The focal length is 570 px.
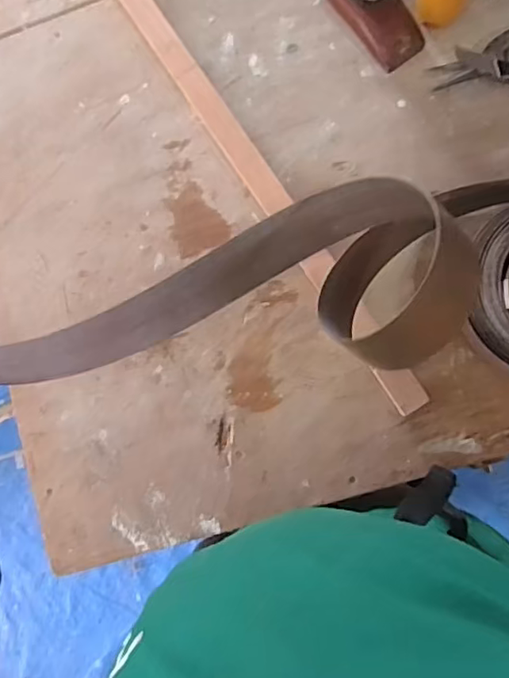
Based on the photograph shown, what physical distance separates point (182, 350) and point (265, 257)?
0.134 meters

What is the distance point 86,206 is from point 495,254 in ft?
1.397

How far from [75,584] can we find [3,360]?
110.3 cm

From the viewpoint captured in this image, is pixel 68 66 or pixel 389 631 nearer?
pixel 389 631

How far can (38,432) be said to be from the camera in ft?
2.023

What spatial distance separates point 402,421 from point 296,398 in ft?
0.347

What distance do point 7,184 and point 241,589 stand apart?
0.538m

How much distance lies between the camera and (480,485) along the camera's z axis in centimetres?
124.5

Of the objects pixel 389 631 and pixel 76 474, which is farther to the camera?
pixel 76 474

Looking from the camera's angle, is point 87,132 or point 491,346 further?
point 87,132

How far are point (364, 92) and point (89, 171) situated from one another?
1.023 ft

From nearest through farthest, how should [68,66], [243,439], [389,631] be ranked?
1. [389,631]
2. [243,439]
3. [68,66]

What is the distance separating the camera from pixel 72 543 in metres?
0.609

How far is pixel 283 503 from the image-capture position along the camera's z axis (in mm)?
576

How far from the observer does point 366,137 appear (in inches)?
23.42

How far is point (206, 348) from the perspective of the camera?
0.601 meters

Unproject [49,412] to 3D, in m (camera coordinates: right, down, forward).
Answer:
(-0.221, 0.079, 0.615)

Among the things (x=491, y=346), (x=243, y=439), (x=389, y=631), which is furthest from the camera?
(x=243, y=439)

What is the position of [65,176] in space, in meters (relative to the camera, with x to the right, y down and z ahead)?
(-0.214, -0.184, 0.638)

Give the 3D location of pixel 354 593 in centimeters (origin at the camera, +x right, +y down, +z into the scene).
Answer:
(4.7, 12.2, 27.6)

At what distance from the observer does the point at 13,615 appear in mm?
1377

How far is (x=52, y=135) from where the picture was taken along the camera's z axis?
645 millimetres

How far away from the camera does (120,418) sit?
60.6 centimetres
